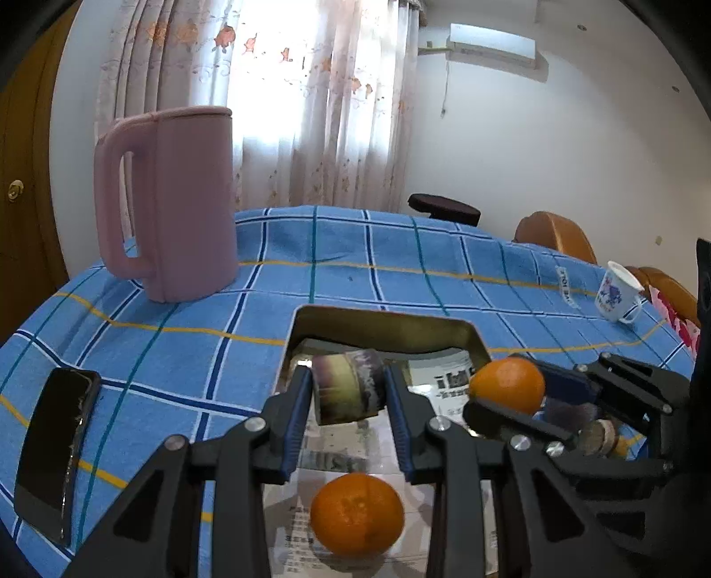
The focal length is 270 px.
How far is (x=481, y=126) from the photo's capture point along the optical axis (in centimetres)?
185.2

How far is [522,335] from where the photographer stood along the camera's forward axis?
28.2 cm

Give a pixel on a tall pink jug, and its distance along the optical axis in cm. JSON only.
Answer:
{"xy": [178, 200], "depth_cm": 22.4}

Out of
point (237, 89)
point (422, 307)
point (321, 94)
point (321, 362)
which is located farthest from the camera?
point (321, 94)

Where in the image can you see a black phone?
(58,449)

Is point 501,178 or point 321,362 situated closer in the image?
point 321,362

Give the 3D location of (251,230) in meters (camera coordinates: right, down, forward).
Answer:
(-0.147, -0.112, 0.385)

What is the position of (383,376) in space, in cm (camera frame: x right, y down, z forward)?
(1.5, 3.1, 11.3)

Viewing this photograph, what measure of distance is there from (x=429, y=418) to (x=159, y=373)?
20.7 centimetres

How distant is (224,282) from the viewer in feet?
1.01

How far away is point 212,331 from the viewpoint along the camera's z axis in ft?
0.77

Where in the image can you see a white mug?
(618, 291)

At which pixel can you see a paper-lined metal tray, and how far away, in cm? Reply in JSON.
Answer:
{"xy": [382, 325], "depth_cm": 22.2}

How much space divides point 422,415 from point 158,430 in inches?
6.81

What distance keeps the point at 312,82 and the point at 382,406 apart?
4.774 feet

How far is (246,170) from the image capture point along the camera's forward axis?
39.72 inches

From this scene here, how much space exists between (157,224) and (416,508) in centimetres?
32.7

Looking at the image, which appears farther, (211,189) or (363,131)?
(363,131)

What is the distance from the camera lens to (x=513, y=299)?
13.96 inches

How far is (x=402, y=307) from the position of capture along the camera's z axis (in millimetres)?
307

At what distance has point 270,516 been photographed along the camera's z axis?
11.2 centimetres
